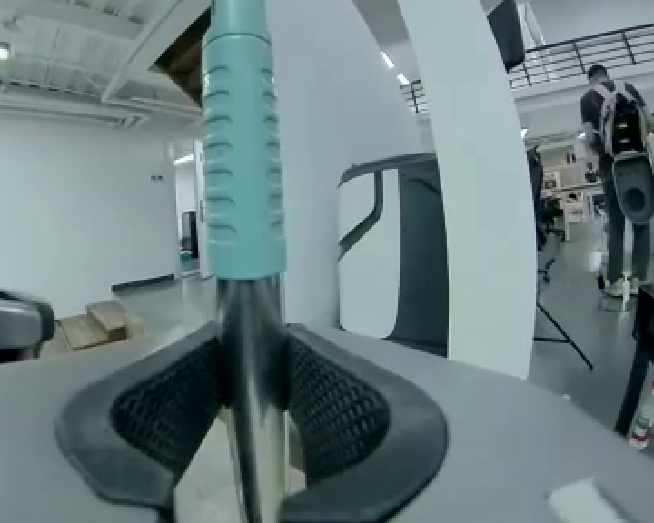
the spot at [29, 97] depth (from camera) - 143 cm
camera-to-spot at [126, 269] distance - 292 cm
depth order the spot at [453, 273] vs the spot at [369, 0] - farther - the spot at [369, 0]
the spot at [340, 226] depth value - 136 cm
the spot at [193, 287] z distance from camera - 329 cm
